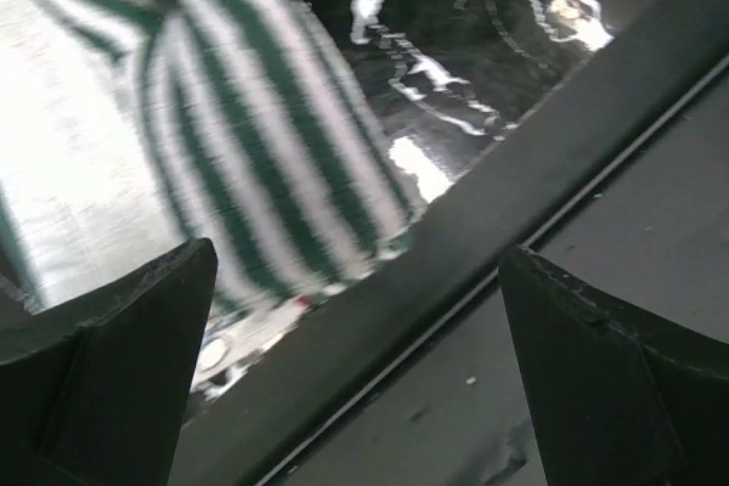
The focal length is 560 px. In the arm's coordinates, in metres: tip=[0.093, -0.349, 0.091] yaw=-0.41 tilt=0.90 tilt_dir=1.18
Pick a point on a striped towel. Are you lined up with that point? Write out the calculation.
Striped towel: pixel (70, 73)
Where the gripper would land if lowered straight down: (364, 244)
Error right in the picture ≈ -0.116 m
Error up in the picture ≈ 0.066 m
Picture right, in the arm's axes = (cos(yaw), sin(yaw)) = (cos(-0.41), sin(-0.41)) = (0.917, -0.399)
Picture up, in the arm's axes = (-sin(yaw), cos(yaw)) = (0.399, 0.917)
Move = error right × picture right + error up × picture up = -0.116 × (0.917, -0.399) + 0.066 × (0.399, 0.917) = (-0.080, 0.107) m
New position = tip + move = (0.093, -0.349) + (-0.080, 0.107) = (0.013, -0.242) m
Length of the move = √((-0.080)² + 0.107²) = 0.134 m
Lined up (within 0.02 m)? 0.134 ≥ 0.02, so no
